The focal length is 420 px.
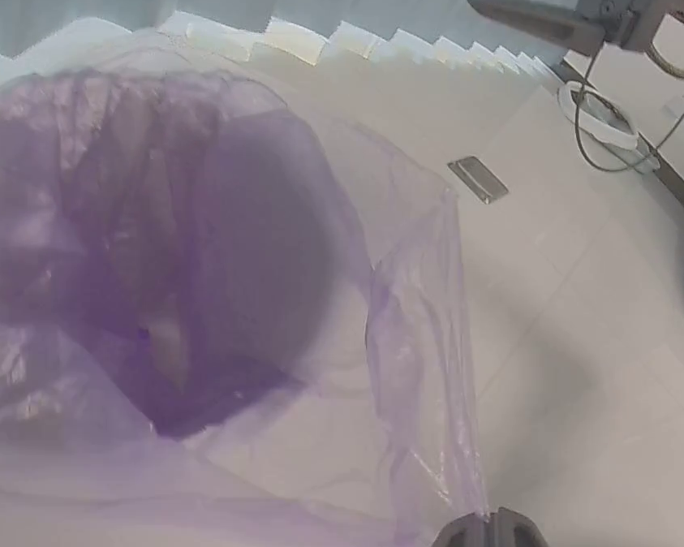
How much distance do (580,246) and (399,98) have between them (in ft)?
1.752

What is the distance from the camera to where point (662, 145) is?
1.518 m

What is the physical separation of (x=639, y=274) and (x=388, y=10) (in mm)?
930

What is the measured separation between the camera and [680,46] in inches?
51.32

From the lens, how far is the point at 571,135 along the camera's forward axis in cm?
130.7

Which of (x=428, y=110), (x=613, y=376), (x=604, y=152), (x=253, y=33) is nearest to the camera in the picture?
(x=613, y=376)

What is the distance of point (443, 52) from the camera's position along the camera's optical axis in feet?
4.048

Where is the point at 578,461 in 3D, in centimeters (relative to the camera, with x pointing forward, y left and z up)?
(47.9, -31.1, -26.2)

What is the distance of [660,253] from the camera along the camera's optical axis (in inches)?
41.32

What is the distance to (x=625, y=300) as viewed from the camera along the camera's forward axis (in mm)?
786

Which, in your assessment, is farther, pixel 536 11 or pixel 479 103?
pixel 479 103

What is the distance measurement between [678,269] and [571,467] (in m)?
0.991

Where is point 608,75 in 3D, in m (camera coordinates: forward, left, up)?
(1.584, -1.160, 0.959)

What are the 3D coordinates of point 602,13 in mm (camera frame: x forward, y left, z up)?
(166, -121, 137)

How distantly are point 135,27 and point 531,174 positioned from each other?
2.905 ft

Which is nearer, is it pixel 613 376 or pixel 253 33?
pixel 613 376

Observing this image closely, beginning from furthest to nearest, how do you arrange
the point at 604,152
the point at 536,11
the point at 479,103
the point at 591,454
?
the point at 604,152 > the point at 479,103 > the point at 591,454 > the point at 536,11

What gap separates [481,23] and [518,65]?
0.475 metres

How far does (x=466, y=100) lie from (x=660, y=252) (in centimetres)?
77.3

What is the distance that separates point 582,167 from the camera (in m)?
1.161

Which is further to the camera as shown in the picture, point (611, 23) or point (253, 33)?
point (253, 33)

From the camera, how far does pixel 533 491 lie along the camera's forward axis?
43.0 cm

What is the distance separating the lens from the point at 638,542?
419 millimetres
